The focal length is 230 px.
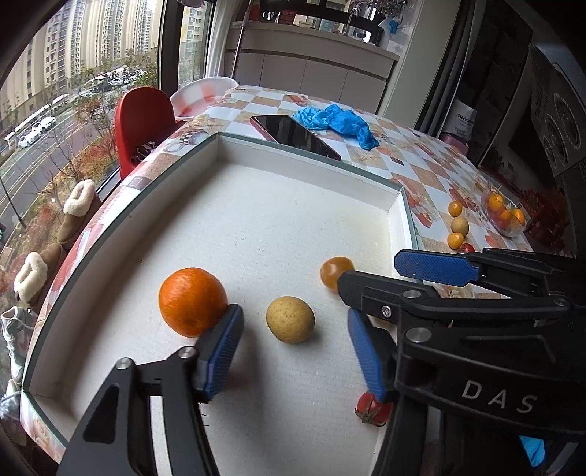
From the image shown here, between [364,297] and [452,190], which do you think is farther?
[452,190]

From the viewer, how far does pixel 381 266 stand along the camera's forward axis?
180 mm

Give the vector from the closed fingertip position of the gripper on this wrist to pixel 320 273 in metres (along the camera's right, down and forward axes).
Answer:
(0.017, -0.019, 0.020)

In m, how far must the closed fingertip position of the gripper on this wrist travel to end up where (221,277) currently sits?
0.054

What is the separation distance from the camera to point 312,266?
0.166m

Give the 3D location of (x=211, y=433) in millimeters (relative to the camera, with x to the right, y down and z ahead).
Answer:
(-44, 94, 82)

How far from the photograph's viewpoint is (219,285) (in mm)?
110

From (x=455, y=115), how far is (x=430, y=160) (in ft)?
4.667

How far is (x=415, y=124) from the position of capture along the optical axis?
4.234 ft

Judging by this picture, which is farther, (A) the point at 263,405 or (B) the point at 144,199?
(B) the point at 144,199

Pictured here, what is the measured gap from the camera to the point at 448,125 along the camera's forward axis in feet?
4.053

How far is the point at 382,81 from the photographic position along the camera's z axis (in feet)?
3.841

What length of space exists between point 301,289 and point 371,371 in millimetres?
86

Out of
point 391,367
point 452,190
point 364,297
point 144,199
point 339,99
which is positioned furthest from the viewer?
point 339,99

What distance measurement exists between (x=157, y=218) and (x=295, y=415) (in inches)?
6.89

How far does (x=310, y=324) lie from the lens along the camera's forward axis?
0.113m

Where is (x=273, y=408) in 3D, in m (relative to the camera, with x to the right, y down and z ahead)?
(-0.012, 0.084, 0.099)

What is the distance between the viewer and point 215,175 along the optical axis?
213mm

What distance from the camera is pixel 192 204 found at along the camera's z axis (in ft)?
0.591

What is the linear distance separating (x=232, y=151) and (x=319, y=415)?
0.815 feet

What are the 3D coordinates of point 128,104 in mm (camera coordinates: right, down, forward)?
(-588, -515, 503)

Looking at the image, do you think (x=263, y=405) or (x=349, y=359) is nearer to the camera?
(x=263, y=405)

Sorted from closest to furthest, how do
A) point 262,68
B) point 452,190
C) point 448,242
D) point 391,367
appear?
point 391,367, point 448,242, point 452,190, point 262,68

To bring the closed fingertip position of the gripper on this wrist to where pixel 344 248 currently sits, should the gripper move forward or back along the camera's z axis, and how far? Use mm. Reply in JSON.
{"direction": "forward", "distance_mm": 54}

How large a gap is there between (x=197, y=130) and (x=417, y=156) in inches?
16.49

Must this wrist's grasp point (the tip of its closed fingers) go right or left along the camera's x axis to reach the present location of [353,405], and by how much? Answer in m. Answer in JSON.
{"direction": "right", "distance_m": 0.034}

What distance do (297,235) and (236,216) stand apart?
0.173 feet
